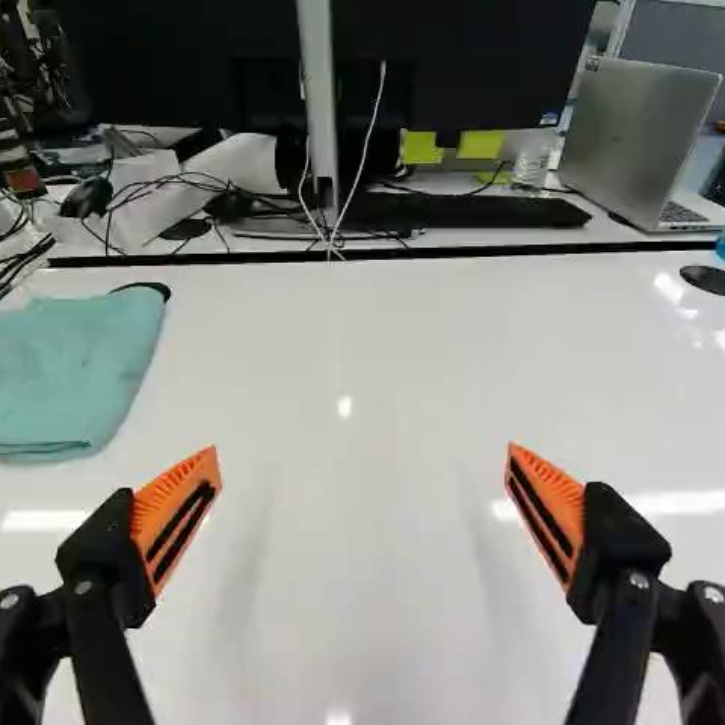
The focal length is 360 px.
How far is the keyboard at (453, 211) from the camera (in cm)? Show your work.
Real size ~ 42.4 cm
Edge pixels: (348, 211), (585, 211)
Size in pixels = 585 - 348 = 237 px
Depth = focal length * real size / size in pixels = 360 * 42.4 / 237 = 64.4 cm
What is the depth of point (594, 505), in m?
0.122
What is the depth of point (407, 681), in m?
0.199
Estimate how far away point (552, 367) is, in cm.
38.5
